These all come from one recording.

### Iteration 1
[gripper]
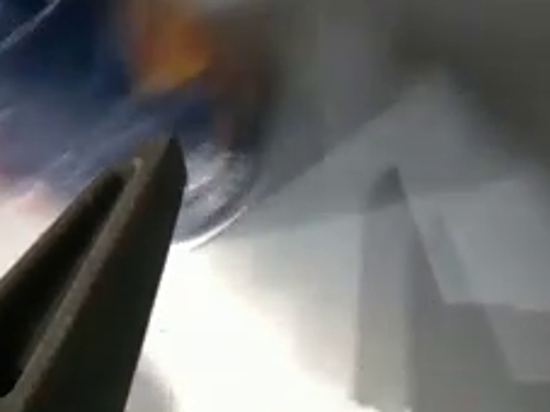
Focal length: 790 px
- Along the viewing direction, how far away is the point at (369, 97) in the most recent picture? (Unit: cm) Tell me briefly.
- About 24.7 centimeters.
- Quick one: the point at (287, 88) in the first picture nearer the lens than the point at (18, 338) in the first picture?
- no

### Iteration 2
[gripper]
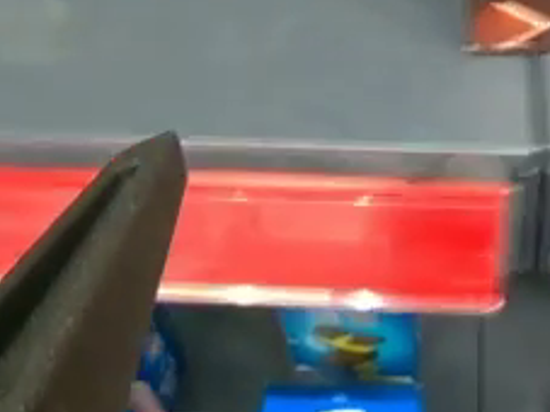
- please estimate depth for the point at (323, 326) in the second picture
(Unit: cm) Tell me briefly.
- Looks like 56.9 centimeters.
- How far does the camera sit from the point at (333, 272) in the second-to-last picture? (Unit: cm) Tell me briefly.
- About 23.5 centimeters from the camera.
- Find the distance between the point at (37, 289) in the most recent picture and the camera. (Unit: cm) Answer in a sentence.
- The depth is 9.7 centimeters.
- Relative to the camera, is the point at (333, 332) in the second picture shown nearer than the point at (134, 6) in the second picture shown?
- no
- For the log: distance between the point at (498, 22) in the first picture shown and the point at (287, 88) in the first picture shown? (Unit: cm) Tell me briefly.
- About 7.0 centimeters.
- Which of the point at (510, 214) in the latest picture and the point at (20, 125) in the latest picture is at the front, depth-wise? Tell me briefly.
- Closer: the point at (510, 214) in the latest picture
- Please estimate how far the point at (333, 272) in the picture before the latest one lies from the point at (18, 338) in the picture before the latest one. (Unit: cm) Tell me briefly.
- About 14.7 centimeters apart.
